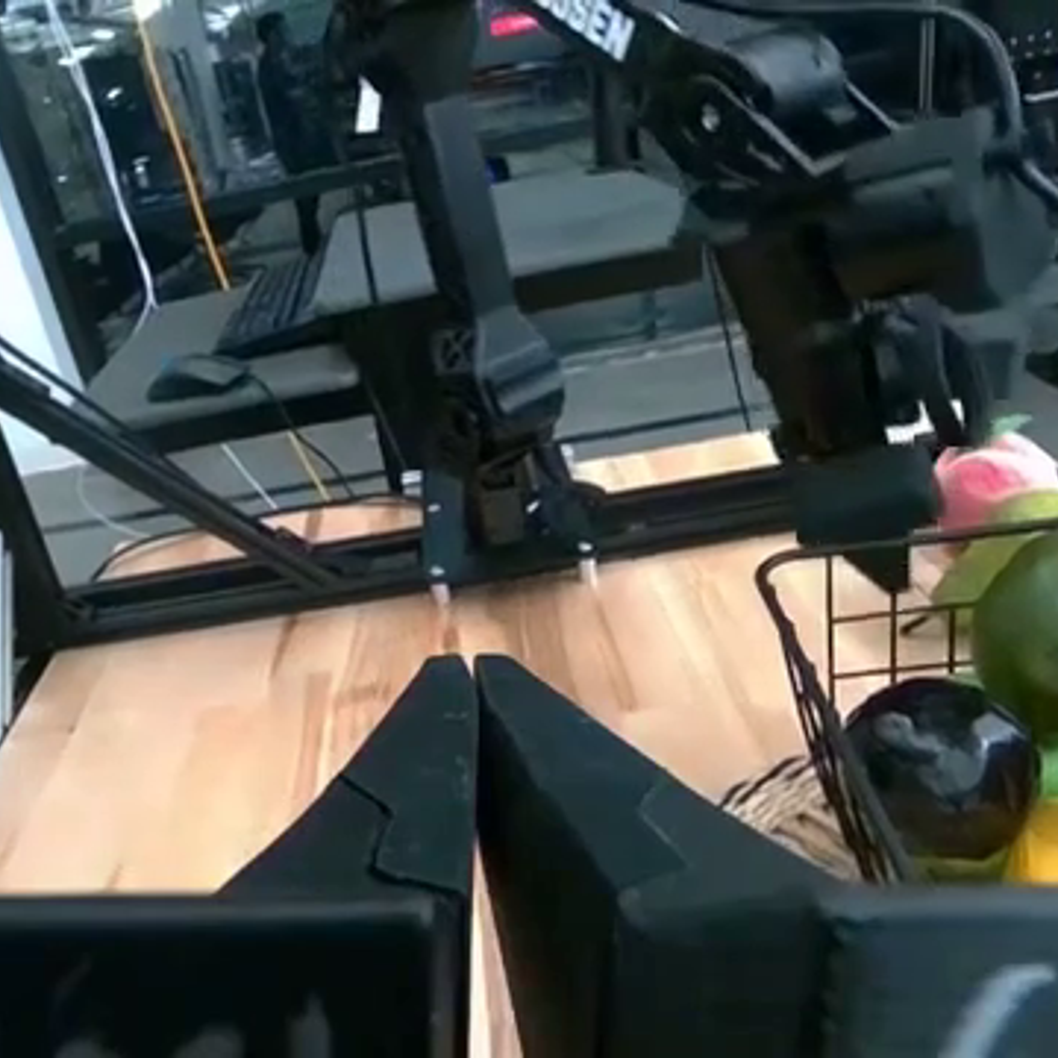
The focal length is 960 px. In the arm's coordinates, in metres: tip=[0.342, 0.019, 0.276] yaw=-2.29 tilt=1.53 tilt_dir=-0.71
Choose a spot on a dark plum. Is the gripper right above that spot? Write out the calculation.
Dark plum: pixel (938, 747)
Going straight down, the gripper lands: below the picture
Offset right in the picture ≈ 0.142 m
Offset up in the picture ≈ 0.167 m
Picture right, in the arm's axes = (cos(yaw), sin(yaw)) = (cos(-2.29), sin(-2.29)) = (-0.659, -0.752)
Picture up, in the arm's axes = (-sin(yaw), cos(yaw)) = (0.752, -0.659)
Move = offset right × picture right + offset up × picture up = 0.142 × (-0.659, -0.752) + 0.167 × (0.752, -0.659) = (0.032, -0.217) m
Target = tip + move = (0.342, 0.019) + (0.032, -0.217) = (0.374, -0.198) m
Length of the move = √(0.032² + (-0.217)²) = 0.219 m
Lined up (within 0.02 m)? 0.219 ≥ 0.02, so no
